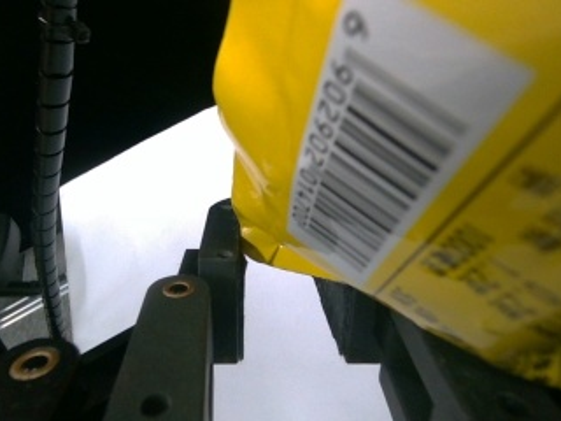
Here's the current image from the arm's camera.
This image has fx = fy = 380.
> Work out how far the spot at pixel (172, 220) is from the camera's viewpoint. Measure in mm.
approx. 315 mm
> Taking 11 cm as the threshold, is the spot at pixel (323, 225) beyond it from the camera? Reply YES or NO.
NO
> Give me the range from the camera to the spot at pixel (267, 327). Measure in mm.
approx. 233 mm
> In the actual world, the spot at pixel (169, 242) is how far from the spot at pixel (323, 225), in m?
approx. 0.246 m
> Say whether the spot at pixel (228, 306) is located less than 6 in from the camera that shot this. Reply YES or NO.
YES
